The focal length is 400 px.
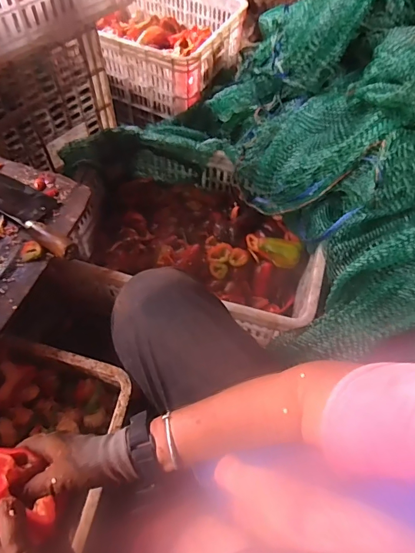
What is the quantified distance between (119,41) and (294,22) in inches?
19.72

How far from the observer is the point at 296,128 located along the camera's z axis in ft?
2.469

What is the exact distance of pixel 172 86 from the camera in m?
1.150

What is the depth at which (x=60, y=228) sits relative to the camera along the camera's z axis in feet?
2.166

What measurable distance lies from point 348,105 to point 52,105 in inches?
22.67

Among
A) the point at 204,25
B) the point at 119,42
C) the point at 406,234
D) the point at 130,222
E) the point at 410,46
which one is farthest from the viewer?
the point at 204,25

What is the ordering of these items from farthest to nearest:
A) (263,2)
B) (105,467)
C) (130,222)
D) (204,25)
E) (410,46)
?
(263,2)
(204,25)
(130,222)
(410,46)
(105,467)

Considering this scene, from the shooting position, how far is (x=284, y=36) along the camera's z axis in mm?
839

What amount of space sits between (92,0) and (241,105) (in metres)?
0.338

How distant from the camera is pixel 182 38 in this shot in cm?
128.7

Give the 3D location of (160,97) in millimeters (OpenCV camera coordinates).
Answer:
(-139, -514, 1194)

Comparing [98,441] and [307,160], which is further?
[307,160]

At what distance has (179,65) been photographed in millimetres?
1078

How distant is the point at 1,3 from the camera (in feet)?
1.919

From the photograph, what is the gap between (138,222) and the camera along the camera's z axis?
894 mm

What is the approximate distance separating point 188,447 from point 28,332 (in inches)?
24.70

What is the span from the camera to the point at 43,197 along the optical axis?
0.677 metres

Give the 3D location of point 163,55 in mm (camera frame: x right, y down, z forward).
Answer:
(-115, -565, 1067)

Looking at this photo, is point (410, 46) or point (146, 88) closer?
point (410, 46)

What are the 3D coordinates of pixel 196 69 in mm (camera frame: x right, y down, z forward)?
(-31, -552, 1120)

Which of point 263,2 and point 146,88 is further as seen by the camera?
point 263,2

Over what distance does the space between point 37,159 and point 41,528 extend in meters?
0.734

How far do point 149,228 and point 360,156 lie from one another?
44.3 centimetres
